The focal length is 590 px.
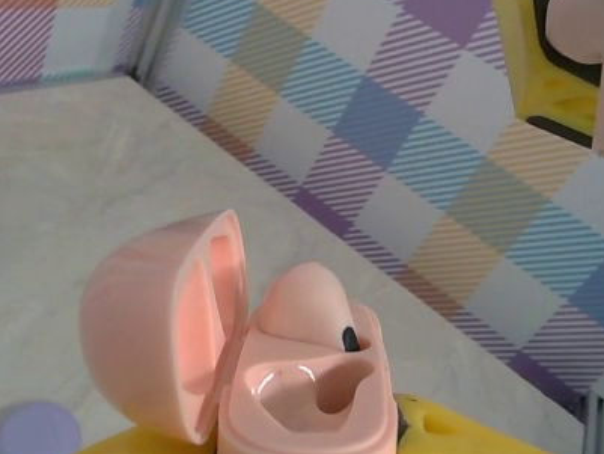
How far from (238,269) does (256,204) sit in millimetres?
601

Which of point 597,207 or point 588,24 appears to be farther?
point 597,207

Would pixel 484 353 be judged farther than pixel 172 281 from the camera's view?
Yes

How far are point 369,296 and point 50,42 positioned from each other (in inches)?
18.88

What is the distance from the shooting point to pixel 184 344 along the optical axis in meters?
0.066

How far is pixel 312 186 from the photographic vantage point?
0.803 metres

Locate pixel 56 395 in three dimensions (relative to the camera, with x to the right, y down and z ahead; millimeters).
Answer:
(-164, 113, 396)

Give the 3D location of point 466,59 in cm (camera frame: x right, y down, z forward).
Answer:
(18.6, -18.9, 66.4)

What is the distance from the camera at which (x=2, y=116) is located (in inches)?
23.61

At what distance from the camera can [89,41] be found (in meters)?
0.751

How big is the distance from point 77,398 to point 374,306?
0.335 m

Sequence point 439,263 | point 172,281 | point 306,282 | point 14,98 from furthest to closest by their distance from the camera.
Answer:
point 439,263, point 14,98, point 306,282, point 172,281

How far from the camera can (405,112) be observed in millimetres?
714

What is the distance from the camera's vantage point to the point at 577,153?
2.102ft

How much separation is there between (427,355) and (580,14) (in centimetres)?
54.8

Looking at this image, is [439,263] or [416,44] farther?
[439,263]

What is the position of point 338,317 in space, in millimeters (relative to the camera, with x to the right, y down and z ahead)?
(5, 13, 83)

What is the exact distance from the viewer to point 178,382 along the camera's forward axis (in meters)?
0.061

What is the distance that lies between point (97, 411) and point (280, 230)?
1.052 ft

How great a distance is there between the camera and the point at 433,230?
74.3 cm

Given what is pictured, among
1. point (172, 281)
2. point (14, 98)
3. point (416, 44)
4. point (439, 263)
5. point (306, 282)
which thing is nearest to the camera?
point (172, 281)

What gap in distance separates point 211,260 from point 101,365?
25 millimetres

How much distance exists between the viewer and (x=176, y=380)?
0.200 ft
